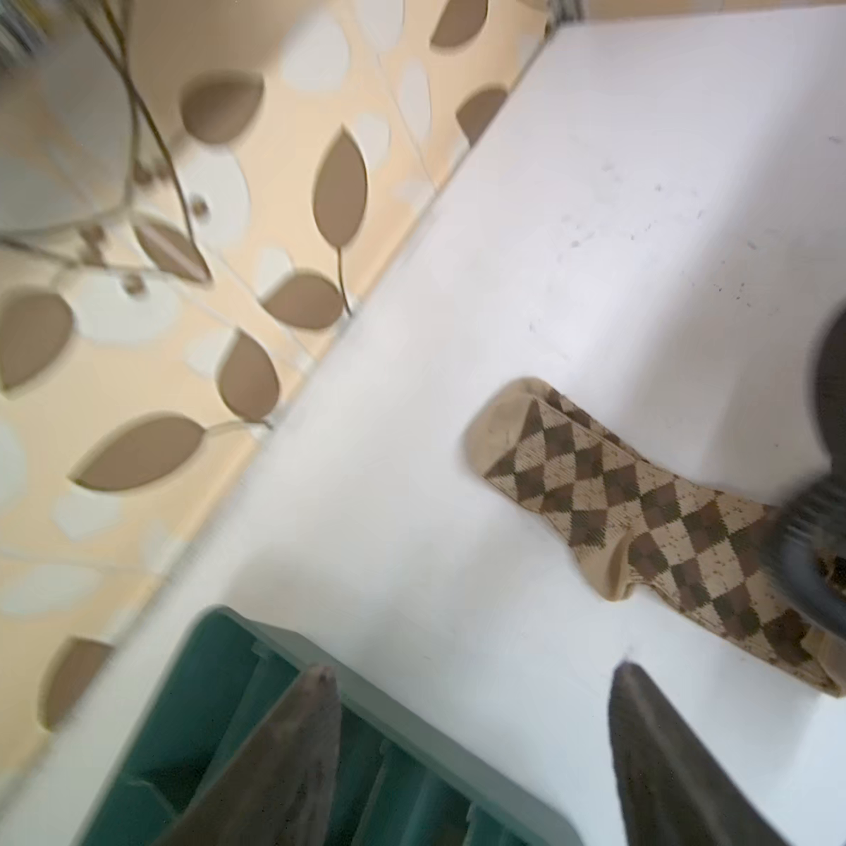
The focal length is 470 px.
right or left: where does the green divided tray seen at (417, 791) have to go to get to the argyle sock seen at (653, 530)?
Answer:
right
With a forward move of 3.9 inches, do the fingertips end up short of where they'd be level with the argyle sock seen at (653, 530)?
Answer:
Yes
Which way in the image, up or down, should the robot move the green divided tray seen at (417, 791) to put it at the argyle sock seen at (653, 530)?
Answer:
up
